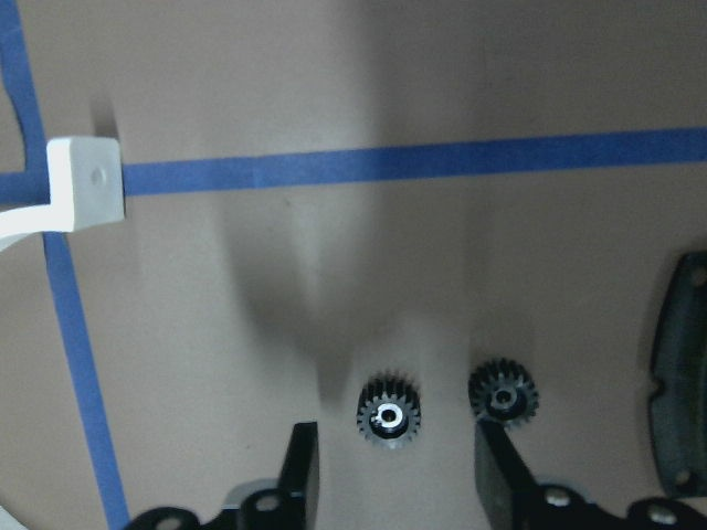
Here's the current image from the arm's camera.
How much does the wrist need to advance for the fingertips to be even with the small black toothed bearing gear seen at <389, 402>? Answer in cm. Approx. 2.4 centimeters
